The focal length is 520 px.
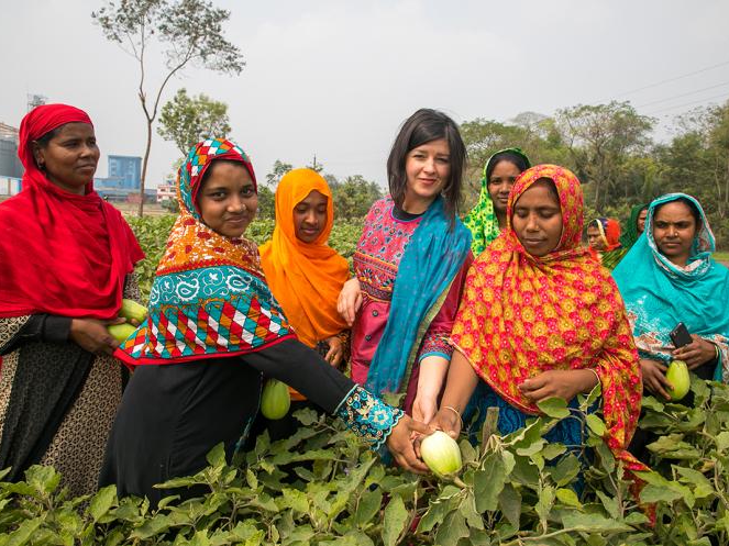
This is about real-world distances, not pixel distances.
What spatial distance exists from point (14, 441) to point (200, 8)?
24.0m

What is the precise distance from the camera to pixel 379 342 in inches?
80.8

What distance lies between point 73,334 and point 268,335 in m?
1.00

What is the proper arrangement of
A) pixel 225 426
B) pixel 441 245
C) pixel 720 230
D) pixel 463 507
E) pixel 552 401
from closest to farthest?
pixel 463 507
pixel 552 401
pixel 225 426
pixel 441 245
pixel 720 230

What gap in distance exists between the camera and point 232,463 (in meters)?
1.62

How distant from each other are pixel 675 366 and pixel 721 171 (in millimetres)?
33713

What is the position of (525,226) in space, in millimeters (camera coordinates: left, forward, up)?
(-580, 1876, 167)

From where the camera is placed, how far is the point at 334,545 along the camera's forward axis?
1.02 meters

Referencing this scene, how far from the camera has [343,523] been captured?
1.22 m

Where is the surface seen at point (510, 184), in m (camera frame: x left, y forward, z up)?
(-0.86, 3.06, 0.52)

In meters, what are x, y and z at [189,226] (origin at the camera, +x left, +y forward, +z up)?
(0.54, 1.62, 0.14)

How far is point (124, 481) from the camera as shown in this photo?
1.59 m

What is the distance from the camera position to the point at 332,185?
30782 mm

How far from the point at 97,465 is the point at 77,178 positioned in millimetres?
1217

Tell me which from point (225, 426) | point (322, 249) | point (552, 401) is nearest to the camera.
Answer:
point (552, 401)

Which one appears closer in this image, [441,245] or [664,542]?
[664,542]

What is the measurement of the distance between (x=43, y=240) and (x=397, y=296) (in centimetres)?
141

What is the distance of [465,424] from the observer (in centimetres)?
195

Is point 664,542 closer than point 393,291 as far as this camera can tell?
Yes

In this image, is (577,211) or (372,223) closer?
(577,211)

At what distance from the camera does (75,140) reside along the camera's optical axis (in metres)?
2.22

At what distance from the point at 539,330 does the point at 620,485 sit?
599 millimetres

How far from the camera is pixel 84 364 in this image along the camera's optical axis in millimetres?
2135
